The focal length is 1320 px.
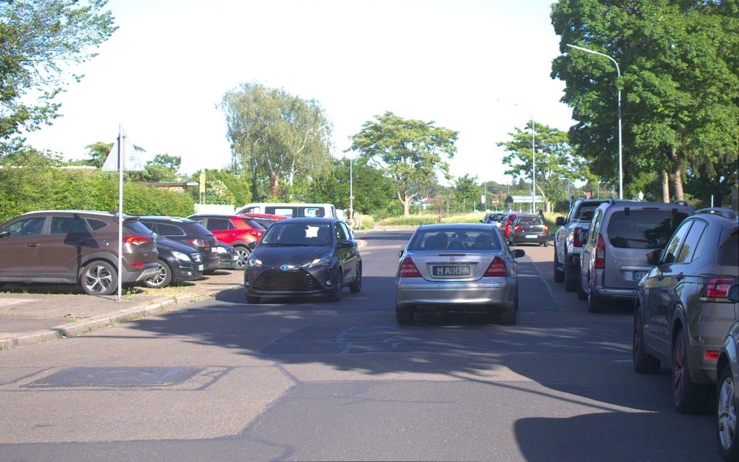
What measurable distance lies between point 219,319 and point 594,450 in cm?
1202

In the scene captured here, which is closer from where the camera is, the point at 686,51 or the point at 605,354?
the point at 605,354

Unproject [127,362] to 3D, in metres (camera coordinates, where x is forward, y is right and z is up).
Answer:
(14.03, -2.55, -1.44)

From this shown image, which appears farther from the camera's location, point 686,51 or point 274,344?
point 686,51

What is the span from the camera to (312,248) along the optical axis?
2363 cm

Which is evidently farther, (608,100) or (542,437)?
(608,100)

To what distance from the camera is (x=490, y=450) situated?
28.0ft

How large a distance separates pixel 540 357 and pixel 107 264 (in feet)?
43.5

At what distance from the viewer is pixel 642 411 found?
10.3 meters

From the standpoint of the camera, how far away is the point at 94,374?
12734 mm

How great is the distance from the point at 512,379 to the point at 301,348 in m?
3.91

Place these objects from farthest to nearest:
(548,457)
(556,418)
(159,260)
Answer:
(159,260) > (556,418) > (548,457)

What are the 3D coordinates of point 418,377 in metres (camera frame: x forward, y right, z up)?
(12.35, 0.48, -1.41)

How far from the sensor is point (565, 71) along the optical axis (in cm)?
6272

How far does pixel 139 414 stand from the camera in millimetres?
10162

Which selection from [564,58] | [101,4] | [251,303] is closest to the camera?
[251,303]

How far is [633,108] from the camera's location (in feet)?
199

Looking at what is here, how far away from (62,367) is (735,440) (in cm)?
782

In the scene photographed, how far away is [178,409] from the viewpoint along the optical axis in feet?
34.3

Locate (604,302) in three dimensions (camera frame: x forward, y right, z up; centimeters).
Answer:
(2060, 370, -119)

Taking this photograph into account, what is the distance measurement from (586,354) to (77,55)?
75.4 ft

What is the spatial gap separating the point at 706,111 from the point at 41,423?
5706cm

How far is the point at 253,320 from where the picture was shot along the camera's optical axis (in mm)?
19766
